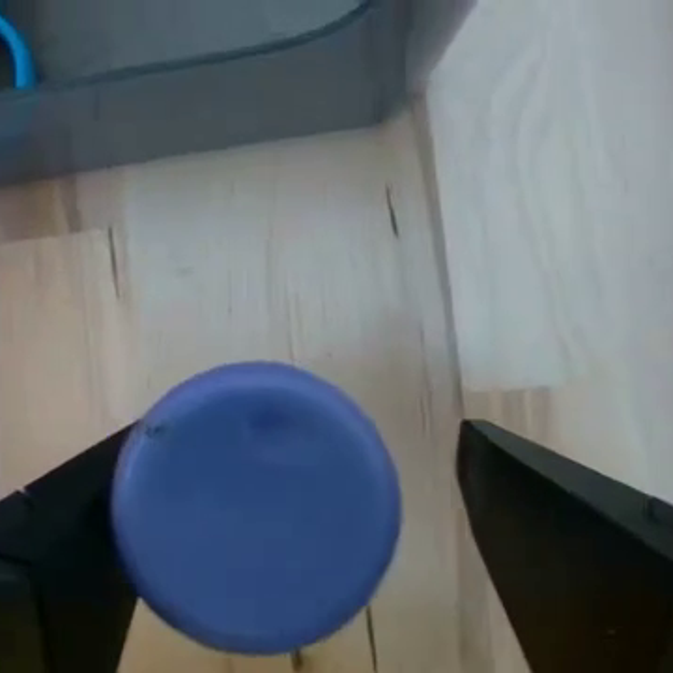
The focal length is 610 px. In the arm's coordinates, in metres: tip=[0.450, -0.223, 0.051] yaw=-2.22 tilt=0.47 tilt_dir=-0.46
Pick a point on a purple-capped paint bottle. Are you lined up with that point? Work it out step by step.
Purple-capped paint bottle: pixel (257, 509)
Spot straight below the gripper: (315, 443)
Offset right in the picture ≈ -0.007 m
Offset up in the picture ≈ -0.004 m
Picture right, in the arm's axes = (cos(yaw), sin(yaw)) = (cos(-2.22), sin(-2.22)) = (-0.605, -0.797)
Picture up, in the arm's axes = (-sin(yaw), cos(yaw)) = (0.797, -0.605)
Move = offset right × picture right + offset up × picture up = -0.007 × (-0.605, -0.797) + (-0.004) × (0.797, -0.605) = (0.001, 0.008) m
New position = tip + move = (0.450, -0.223) + (0.001, 0.008) = (0.451, -0.215) m
Length of the move = √(0.001² + 0.008²) = 0.008 m
Lined up (within 0.02 m)? 0.008 < 0.02, so yes
